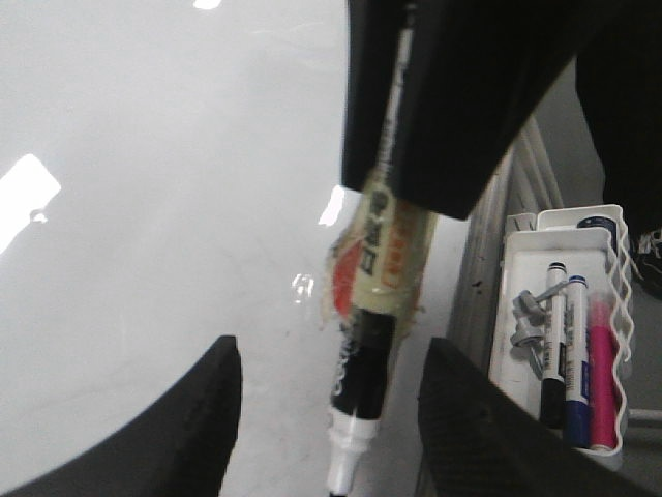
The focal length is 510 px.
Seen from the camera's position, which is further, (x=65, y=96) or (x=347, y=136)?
(x=65, y=96)

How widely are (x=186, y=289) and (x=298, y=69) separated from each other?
157 millimetres

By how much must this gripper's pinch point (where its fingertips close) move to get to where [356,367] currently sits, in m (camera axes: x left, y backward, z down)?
(-0.007, -0.018, 0.004)

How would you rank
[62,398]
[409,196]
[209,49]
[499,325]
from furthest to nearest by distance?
[499,325], [209,49], [62,398], [409,196]

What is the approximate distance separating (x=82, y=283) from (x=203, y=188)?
0.211 feet

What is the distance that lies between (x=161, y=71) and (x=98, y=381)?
156 millimetres

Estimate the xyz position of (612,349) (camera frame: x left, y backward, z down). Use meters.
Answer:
(-0.203, -0.372, 0.088)

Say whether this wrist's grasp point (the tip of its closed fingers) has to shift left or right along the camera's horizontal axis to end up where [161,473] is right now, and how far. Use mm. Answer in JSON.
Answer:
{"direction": "left", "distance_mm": 21}

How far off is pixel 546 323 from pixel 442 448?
0.344 metres

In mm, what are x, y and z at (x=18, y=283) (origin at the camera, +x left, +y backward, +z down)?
(109, -179, 19)

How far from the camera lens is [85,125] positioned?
224mm

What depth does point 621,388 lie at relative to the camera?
1.120 ft

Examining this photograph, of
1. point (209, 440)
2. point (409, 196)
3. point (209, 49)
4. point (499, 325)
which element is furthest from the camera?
point (499, 325)

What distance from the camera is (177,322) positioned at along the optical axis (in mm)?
191

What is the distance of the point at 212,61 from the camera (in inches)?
10.87

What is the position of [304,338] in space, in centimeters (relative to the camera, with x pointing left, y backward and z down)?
(1.1, -20.6, 4.4)

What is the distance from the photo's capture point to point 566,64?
10.9 centimetres

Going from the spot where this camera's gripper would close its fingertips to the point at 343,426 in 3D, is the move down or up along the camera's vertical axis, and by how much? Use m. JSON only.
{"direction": "down", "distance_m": 0.020}

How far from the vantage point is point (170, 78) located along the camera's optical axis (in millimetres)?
258

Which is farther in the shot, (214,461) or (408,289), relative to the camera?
(408,289)

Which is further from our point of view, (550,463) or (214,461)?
(214,461)

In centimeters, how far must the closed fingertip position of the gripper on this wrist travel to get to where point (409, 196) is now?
4.4

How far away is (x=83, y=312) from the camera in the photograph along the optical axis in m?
0.181

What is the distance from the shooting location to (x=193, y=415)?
81 millimetres

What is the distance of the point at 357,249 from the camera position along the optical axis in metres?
0.133

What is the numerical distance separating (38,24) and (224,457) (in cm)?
23.9

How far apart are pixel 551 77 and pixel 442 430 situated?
0.076m
